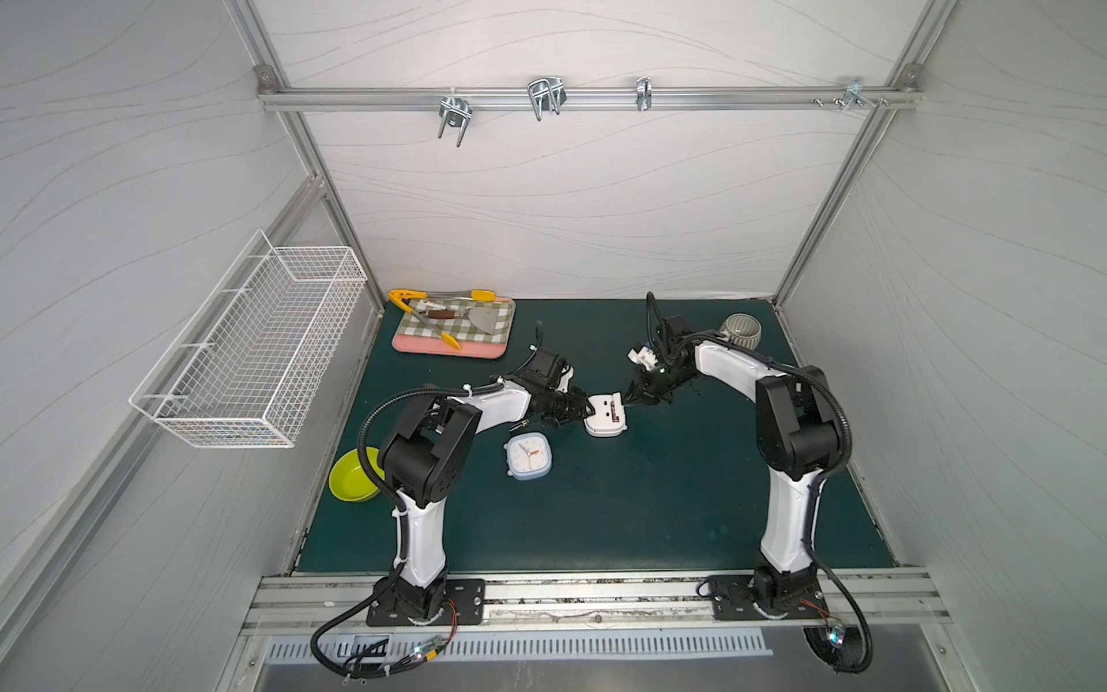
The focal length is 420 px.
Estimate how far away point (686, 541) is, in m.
0.823
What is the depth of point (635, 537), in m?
0.824
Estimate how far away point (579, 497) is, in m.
0.889
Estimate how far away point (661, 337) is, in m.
0.867
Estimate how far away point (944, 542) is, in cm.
75.1
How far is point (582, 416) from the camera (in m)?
0.867
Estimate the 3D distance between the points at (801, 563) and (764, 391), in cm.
29.9
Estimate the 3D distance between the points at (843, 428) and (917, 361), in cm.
46.4
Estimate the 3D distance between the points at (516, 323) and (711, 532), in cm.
70.6
